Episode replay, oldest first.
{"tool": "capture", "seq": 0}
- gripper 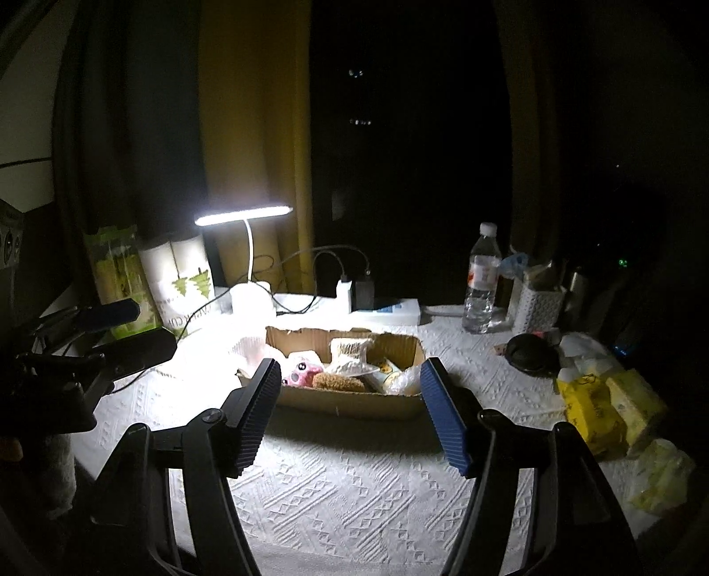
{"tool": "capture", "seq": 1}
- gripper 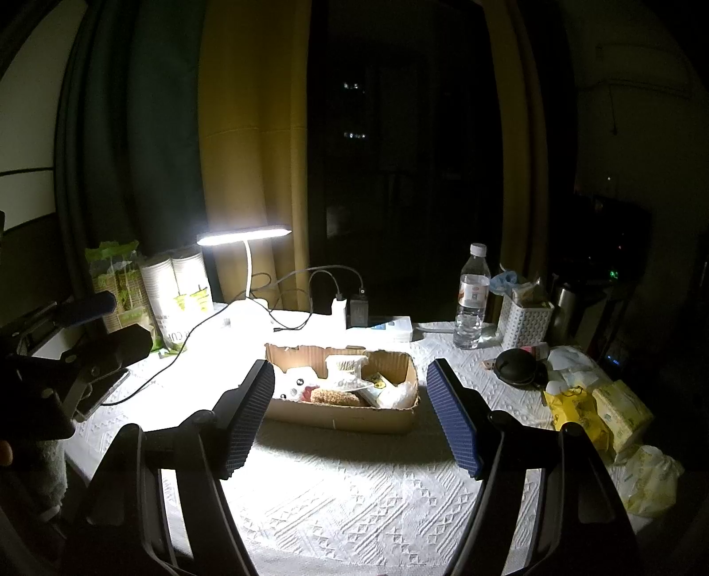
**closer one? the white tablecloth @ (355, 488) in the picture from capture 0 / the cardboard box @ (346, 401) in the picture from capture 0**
the white tablecloth

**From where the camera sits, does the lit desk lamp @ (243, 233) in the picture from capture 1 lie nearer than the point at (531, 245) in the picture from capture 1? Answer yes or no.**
yes

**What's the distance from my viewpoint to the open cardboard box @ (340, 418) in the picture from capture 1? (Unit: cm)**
35 centimetres

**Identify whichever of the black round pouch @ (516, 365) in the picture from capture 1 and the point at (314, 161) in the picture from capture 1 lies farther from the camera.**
the point at (314, 161) in the picture from capture 1

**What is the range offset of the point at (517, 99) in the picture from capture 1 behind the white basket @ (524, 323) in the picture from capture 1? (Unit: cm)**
23 centimetres

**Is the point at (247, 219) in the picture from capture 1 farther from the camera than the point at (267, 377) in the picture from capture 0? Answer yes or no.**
yes

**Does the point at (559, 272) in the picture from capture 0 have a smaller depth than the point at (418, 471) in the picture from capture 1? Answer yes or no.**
no

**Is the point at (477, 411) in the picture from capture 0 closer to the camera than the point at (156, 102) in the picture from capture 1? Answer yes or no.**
yes

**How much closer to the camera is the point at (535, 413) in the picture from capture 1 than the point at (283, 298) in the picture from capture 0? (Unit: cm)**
31 centimetres

